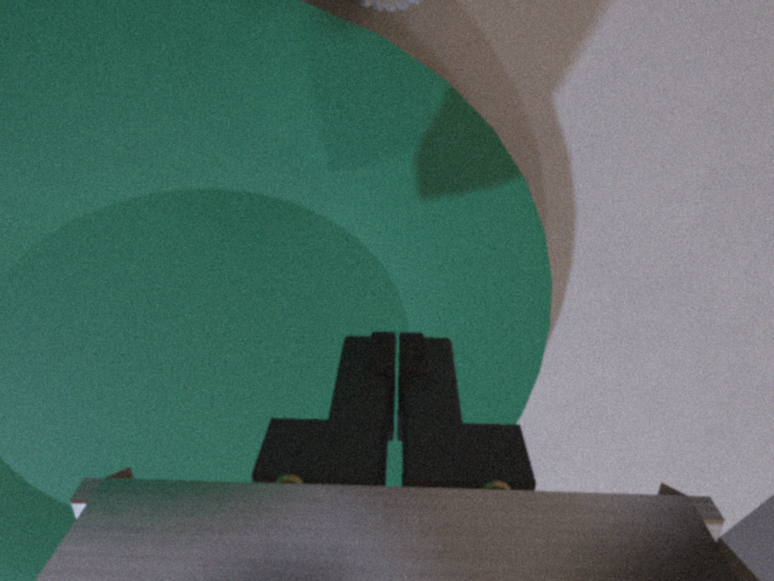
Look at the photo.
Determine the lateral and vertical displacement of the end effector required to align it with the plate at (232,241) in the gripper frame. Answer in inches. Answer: 1.9 inches left, 1.0 inches up.
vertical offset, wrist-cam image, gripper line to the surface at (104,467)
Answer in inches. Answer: 2.2 inches down.
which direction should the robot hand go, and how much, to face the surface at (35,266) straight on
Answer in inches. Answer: 3.9 inches left, 0.9 inches up.
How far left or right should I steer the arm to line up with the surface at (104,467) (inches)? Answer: 4.0 inches left.
